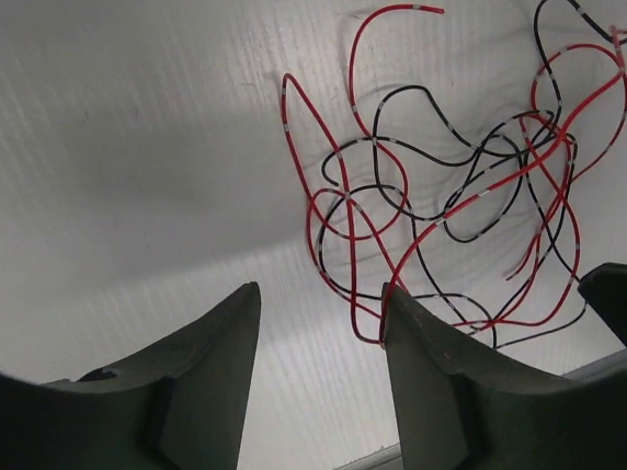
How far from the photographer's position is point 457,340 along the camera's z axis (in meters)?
0.092

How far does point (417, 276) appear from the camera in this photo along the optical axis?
204 mm

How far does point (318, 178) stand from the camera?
0.571 ft

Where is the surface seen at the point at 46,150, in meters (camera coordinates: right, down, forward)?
(-0.090, -0.028, 0.145)

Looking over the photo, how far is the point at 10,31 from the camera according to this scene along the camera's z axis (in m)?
0.131

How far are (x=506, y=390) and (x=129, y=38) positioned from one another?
5.76 inches

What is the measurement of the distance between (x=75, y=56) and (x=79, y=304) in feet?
0.296

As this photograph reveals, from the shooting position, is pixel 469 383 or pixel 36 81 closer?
pixel 469 383

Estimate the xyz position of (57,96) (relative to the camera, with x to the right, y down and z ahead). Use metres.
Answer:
(-0.084, -0.045, 0.140)

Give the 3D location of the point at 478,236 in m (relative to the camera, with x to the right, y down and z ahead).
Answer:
(0.078, 0.001, 0.206)

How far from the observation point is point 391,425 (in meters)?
0.239

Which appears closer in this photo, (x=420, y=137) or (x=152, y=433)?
(x=152, y=433)

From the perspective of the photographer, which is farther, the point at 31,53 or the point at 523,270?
the point at 523,270

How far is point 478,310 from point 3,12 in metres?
0.228

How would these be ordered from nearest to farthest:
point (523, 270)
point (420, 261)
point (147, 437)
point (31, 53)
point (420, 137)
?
point (147, 437), point (31, 53), point (420, 137), point (420, 261), point (523, 270)

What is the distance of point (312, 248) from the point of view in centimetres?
18.4

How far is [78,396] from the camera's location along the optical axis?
0.147 ft

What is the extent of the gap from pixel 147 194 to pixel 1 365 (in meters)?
0.090

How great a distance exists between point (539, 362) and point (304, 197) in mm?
183

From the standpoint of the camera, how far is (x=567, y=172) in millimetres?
207

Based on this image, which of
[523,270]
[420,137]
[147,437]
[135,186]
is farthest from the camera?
[523,270]

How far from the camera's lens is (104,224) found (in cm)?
15.8

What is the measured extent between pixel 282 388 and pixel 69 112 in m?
0.148
